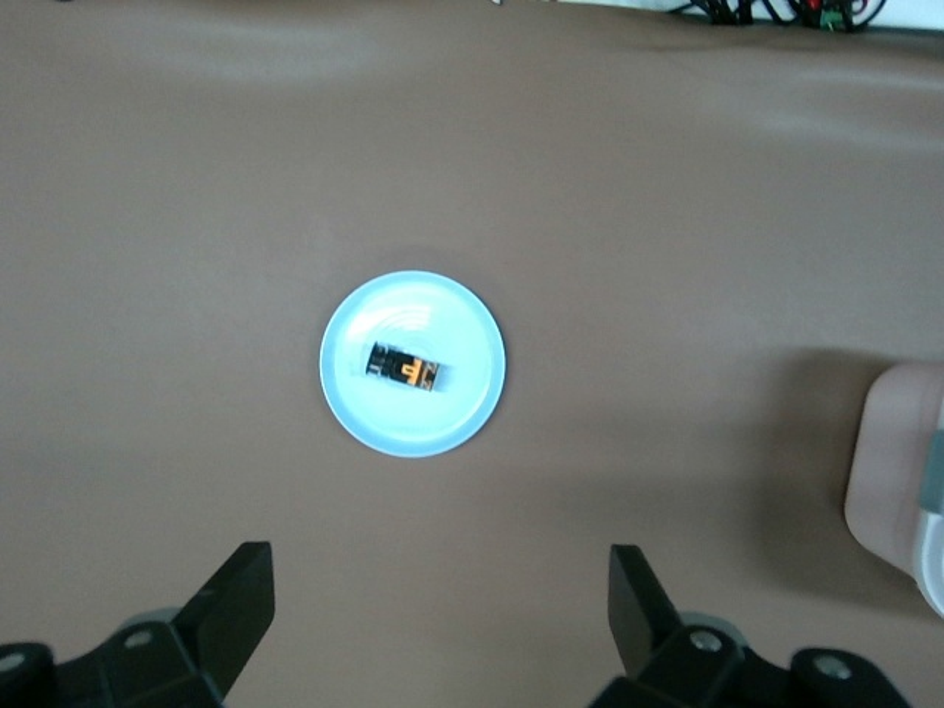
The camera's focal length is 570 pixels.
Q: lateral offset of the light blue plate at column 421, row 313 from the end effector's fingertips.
I'd say 47 millimeters left.

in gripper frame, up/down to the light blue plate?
It's 73 millimeters up.

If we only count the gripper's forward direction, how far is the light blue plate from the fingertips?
Roughly 428 millimeters ahead of the tips.

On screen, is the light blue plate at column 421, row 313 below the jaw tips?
No.

